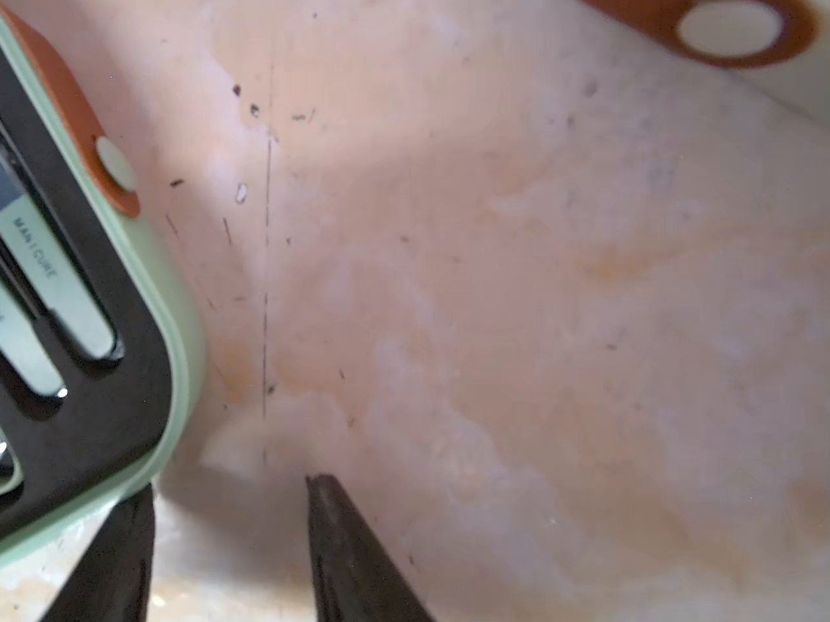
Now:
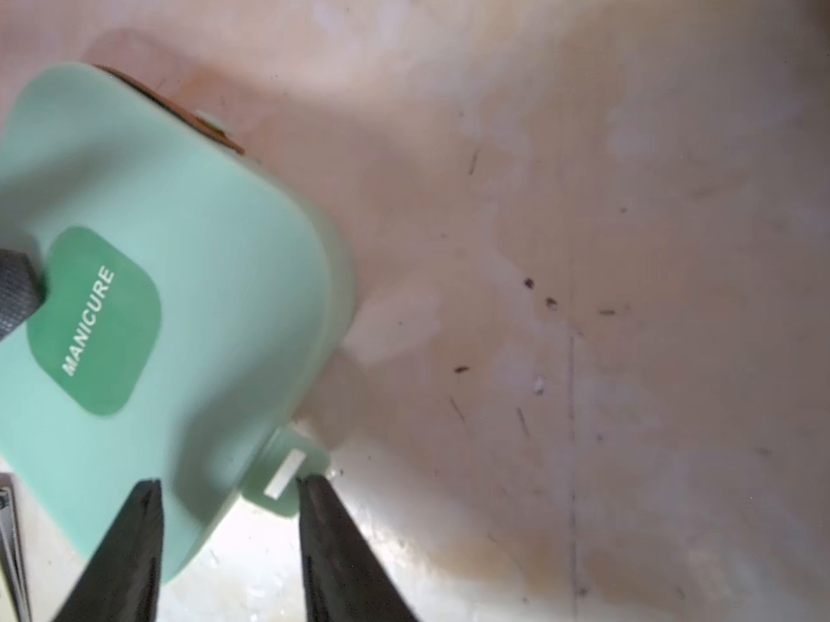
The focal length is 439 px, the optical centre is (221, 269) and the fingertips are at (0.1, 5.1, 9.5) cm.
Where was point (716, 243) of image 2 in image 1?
[379, 49]
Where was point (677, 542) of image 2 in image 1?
[341, 332]
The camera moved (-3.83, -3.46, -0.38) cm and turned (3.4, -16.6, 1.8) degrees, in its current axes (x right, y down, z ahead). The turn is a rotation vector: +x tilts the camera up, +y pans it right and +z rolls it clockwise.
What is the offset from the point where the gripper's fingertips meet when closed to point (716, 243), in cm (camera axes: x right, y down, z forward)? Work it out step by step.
Match in image 1: (379, 49)
Lens distortion: small
With the camera's turn undone = (379, 49) rotated by (-3.4, 16.6, -1.8) degrees = (528, 41)
Parallax in y = 41 − 243 = -202 px
Pixels from centre = 41 − 269 = -228 px
Depth = (focal length × move down − pixels from centre × move ahead) ÷ parallax = (439 × (-3.46) − (-228) × (-0.38)) ÷ (-202) = (-1518.94 − 86.64) ÷ (-202) = -1605.58 ÷ (-202) = 7.9 cm
Right of the camera = (x − centre x) × depth ÷ focal length = (716 − 221) × 7.9 ÷ 439 = 8.9 cm
Down from the camera = (y − centre y) × depth ÷ focal length = (243 − 269) × 7.9 ÷ 439 = -0.5 cm
From the fingertips = (right, down, depth) − fingertips = (8.9, -0.5, 7.9) − (0.1, 5.1, 9.5) = (8.8, -5.6, -1.6) cm
If I closed now, would that point be between the fingertips? no
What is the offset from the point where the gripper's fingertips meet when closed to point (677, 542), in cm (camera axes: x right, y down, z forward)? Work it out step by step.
Match in image 1: (341, 332)
Lens distortion: small
With the camera's turn undone = (341, 332) rotated by (-3.4, 16.6, -1.8) degrees = (499, 363)
Parallax in y = 363 − 542 = -179 px
Pixels from centre = 363 − 269 = 94 px
Depth = (focal length × move down − pixels from centre × move ahead) ÷ parallax = (439 × (-3.46) − 94 × (-0.38)) ÷ (-179) = (-1518.94 − (-35.72)) ÷ (-179) = -1483.22 ÷ (-179) = 8.3 cm
Right of the camera ≈ 8.6 cm
Down from the camera ≈ 4.8 cm
From the fingertips = (right, down, depth) − fingertips = (8.6, 4.8, 8.3) − (0.1, 5.1, 9.5) = (8.5, -0.3, -1.2) cm
If I closed now, would that point be between the fingertips? no
